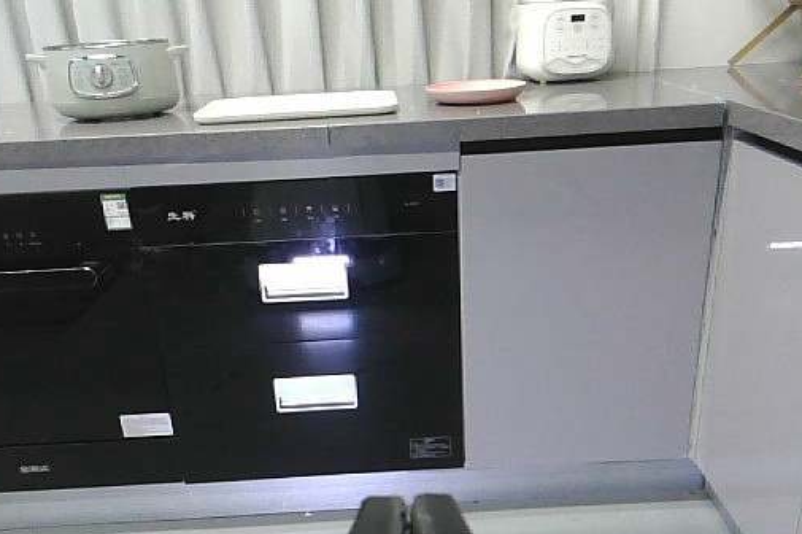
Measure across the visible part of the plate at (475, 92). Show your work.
True size ≈ 17.2 cm
Edges: (429, 92), (518, 92)
Apparent size = 518 - 429 = 89 px
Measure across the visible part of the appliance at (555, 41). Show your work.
True size ≈ 20.9 cm
Edges: (516, 41), (612, 41)
Apparent size = 612 - 516 = 96 px
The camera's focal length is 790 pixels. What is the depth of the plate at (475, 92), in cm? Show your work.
Depth = focal length · true size / apparent size = 790 · 17.2 / 89 = 152.7 cm
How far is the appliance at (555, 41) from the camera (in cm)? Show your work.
Depth = focal length · true size / apparent size = 790 · 20.9 / 96 = 172.0 cm
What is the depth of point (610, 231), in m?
1.431
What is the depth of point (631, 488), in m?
1.676
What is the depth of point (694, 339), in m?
1.549
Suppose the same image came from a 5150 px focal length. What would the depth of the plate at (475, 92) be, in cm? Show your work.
Depth = focal length · true size / apparent size = 5150 · 17.2 / 89 = 995.3 cm
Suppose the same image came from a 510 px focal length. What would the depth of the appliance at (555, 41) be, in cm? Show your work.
Depth = focal length · true size / apparent size = 510 · 20.9 / 96 = 111.0 cm
